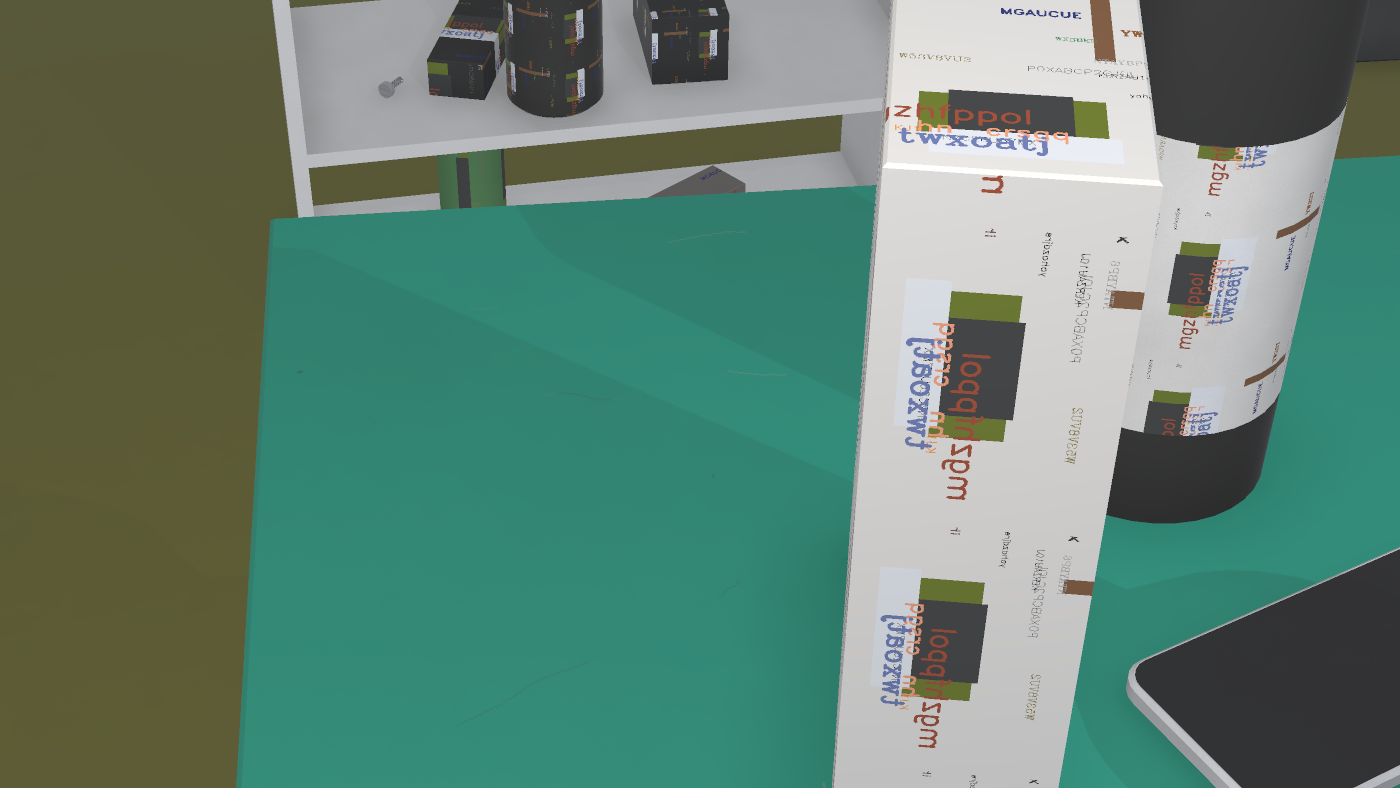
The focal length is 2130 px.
The spot at column 1055, row 680 lies at roughly 48.9 centimeters from the camera.
The image puts the spot at column 1061, row 435 at a depth of 44.5 centimeters.
By my estimate, the spot at column 1156, row 183 is 40.6 centimeters from the camera.
Of the spot at column 965, row 579 and the spot at column 1198, row 529, the camera is farther from the spot at column 1198, row 529.
